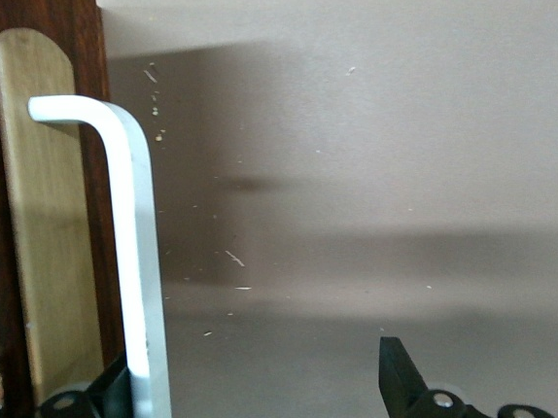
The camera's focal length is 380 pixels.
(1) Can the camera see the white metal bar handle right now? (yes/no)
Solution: Yes
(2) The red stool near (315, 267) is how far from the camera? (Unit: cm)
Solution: Red stool not visible
